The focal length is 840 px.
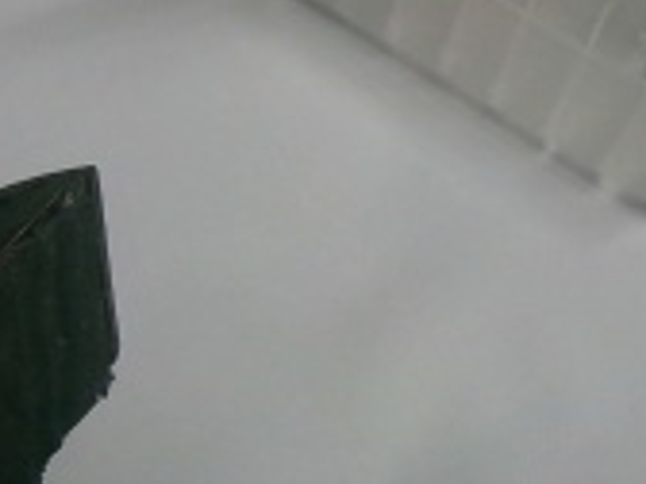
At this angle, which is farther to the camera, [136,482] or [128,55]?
[128,55]

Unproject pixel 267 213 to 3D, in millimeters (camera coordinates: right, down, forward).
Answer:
(-16, -9, 261)

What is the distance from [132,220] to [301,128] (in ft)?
0.240

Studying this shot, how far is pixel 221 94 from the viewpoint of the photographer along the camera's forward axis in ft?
0.977

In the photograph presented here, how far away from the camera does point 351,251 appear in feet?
0.844

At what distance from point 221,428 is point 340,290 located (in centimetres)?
5.6

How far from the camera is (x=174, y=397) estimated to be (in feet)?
0.692

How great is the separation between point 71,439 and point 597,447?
133 millimetres

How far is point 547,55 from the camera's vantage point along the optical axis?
0.285 m

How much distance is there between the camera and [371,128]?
0.992ft

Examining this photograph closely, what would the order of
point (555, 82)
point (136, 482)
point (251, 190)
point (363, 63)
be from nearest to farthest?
point (136, 482) < point (251, 190) < point (555, 82) < point (363, 63)

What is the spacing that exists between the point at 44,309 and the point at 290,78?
24.3 centimetres

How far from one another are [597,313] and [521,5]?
11.0 centimetres

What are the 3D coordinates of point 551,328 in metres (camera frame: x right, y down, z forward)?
(0.070, 0.026, 0.251)

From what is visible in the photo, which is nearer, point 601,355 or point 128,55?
point 601,355

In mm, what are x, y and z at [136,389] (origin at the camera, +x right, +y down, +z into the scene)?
(-44, 35, 211)

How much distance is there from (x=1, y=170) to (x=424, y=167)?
0.134 metres

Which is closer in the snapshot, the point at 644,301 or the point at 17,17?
the point at 644,301

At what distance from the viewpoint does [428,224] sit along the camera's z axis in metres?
0.272

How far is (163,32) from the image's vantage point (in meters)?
0.317

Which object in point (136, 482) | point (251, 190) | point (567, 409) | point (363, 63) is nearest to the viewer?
point (136, 482)

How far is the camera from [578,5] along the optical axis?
0.314m

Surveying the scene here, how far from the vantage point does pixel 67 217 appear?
0.082 meters
